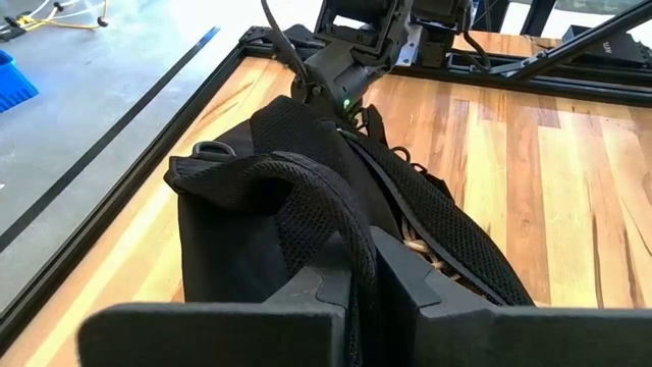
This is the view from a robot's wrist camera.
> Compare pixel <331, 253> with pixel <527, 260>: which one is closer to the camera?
Pixel <331, 253>.
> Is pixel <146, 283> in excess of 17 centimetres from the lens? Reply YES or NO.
YES.
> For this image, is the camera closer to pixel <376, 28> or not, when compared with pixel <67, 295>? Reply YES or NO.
YES.
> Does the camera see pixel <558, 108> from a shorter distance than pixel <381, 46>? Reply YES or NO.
NO.
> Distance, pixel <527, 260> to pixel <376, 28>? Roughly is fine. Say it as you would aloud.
Thirty-one centimetres.
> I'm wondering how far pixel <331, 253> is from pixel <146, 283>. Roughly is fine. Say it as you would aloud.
Forty centimetres.
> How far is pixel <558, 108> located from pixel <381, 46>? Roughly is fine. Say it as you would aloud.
Forty centimetres.
